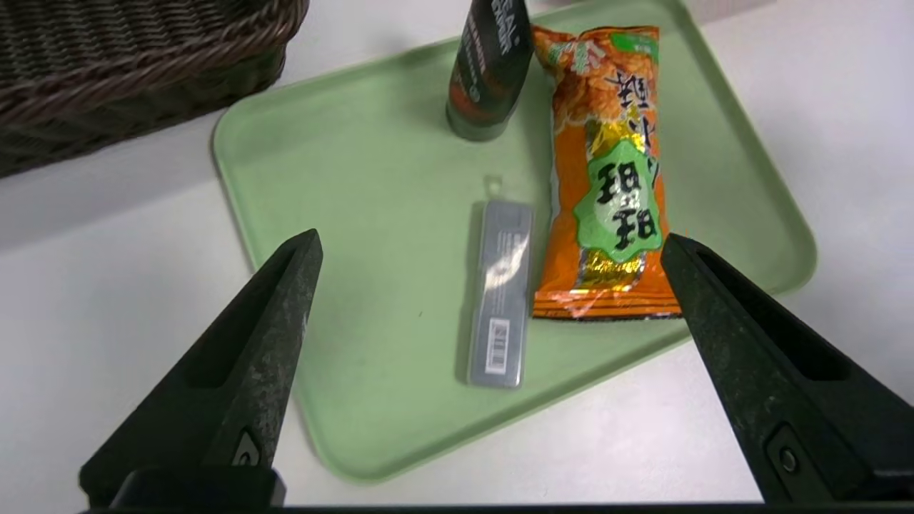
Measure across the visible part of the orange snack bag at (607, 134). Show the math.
Real size ≈ 19.7 cm
Edge pixels: (607, 27), (607, 318)
Size in the image = 318 - 27 = 291 px
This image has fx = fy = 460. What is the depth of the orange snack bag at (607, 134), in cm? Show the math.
Distance from the camera = focal length × real size / size in the image = 460 × 19.7 / 291 = 31.1 cm
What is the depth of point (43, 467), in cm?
26.7
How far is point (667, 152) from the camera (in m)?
0.356
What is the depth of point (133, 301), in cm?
29.3
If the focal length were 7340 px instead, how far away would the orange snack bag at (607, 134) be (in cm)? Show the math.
Distance from the camera = focal length × real size / size in the image = 7340 × 19.7 / 291 = 496.9 cm
